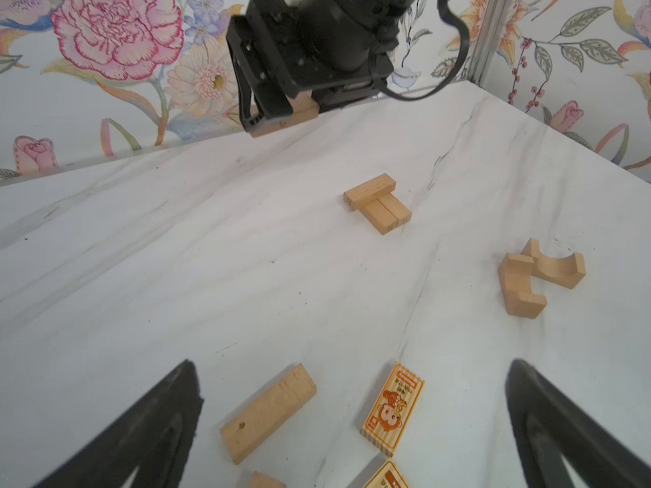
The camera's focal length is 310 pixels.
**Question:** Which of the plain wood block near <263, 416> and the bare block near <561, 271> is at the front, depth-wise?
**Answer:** the plain wood block

